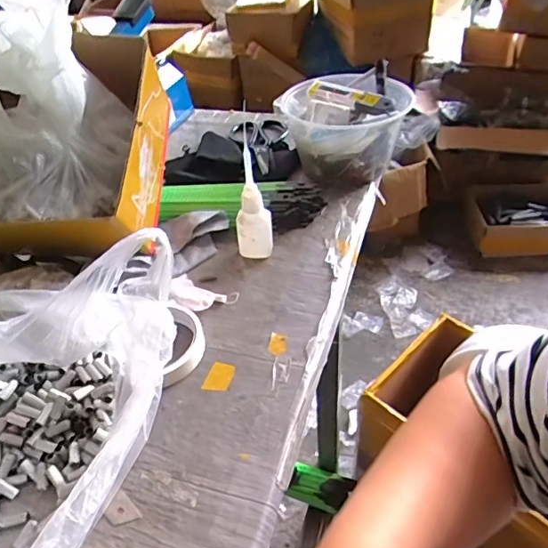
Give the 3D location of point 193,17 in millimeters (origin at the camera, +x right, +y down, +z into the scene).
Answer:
(-325, -1037, 2037)

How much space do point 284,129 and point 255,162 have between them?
9.8 cm

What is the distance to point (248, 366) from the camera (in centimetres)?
43.9

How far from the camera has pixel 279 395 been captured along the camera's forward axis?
0.41 metres

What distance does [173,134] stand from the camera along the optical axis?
0.77 metres

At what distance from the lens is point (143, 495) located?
35.9 centimetres

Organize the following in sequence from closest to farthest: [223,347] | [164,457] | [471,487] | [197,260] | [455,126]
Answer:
[471,487] → [164,457] → [223,347] → [197,260] → [455,126]

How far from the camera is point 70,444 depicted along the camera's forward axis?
383 mm

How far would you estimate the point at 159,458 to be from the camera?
1.244ft

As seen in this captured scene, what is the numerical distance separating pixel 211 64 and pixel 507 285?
1.23 meters

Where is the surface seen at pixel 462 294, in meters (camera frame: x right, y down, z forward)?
(0.516, 0.055, 1.383)

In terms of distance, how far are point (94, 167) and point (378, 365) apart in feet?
3.26

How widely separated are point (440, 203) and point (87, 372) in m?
1.26

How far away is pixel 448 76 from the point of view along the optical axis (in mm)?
1343

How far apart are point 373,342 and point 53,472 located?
3.519ft

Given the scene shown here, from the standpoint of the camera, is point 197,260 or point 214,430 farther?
point 197,260

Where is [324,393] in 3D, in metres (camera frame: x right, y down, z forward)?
(0.079, 0.189, 0.798)

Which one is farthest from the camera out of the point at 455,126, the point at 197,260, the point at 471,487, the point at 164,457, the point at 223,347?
the point at 455,126

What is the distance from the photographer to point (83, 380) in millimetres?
408

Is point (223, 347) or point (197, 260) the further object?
point (197, 260)

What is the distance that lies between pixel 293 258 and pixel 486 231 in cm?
102.2

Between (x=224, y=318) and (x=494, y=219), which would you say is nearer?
(x=224, y=318)

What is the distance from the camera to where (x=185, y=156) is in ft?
2.33
